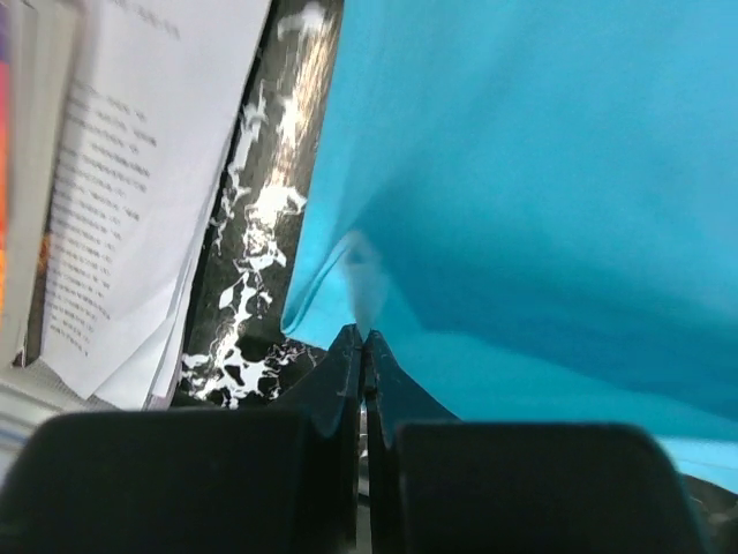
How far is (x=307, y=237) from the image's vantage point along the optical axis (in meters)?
0.224

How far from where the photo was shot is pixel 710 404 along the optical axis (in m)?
0.249

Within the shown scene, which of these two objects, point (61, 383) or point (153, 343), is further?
point (61, 383)

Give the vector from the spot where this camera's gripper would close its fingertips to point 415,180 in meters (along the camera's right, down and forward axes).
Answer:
(0.023, -0.065, 0.057)

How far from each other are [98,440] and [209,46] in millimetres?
192

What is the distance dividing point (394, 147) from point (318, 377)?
0.432 ft

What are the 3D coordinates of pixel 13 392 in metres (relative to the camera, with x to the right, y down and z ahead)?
(-0.242, 0.076, 0.301)

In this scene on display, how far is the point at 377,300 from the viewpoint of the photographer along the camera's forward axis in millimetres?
240

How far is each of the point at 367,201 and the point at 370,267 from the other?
3.5 cm

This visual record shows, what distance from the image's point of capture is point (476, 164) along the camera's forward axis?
20.0 centimetres

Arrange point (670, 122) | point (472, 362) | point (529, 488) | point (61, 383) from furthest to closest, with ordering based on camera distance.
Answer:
point (61, 383)
point (472, 362)
point (670, 122)
point (529, 488)

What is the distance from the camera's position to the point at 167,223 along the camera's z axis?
222 millimetres

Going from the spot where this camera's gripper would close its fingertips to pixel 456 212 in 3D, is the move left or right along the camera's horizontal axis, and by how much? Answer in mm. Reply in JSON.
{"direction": "right", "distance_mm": 42}

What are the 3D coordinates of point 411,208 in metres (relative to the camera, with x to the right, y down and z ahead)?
(0.019, -0.035, 0.213)

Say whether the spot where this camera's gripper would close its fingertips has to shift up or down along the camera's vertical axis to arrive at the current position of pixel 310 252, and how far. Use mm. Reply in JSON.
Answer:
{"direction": "up", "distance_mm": 34}

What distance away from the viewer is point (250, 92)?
19.6 centimetres

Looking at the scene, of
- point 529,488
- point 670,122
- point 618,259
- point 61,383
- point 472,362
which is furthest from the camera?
point 61,383

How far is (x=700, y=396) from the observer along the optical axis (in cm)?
24.8

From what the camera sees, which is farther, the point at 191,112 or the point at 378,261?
the point at 378,261

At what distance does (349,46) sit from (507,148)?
0.079 metres

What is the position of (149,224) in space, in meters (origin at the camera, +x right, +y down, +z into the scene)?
(-0.111, -0.028, 0.224)

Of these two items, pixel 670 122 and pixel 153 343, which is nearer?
pixel 670 122

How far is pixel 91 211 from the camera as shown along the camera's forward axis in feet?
0.744

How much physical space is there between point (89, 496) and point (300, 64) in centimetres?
19.1

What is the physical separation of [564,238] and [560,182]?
27 mm

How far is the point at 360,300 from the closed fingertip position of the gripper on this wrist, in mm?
92

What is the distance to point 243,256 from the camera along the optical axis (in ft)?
0.772
